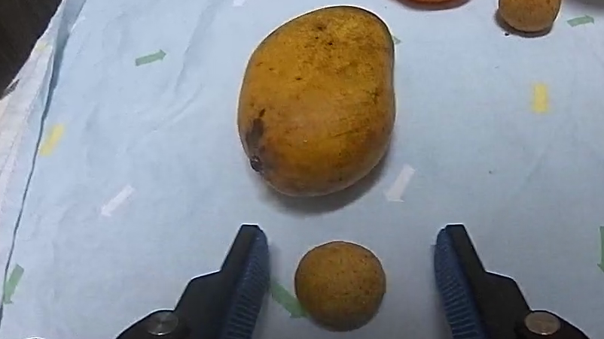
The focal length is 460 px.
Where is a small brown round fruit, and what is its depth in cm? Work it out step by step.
Pixel: (340, 283)
Edge pixels: (296, 270), (383, 301)
Span in the image = √((383 − 296)² + (301 − 270)²) = 92 px
Real span ≈ 2.3 cm
Depth = focal length × real span ÷ span in the image = 460 × 2.3 ÷ 92 = 11.5 cm
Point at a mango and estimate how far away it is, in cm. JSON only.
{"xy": [317, 111], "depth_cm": 12.0}
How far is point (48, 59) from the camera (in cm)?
18.8
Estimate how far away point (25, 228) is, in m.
0.13
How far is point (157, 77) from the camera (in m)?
0.18
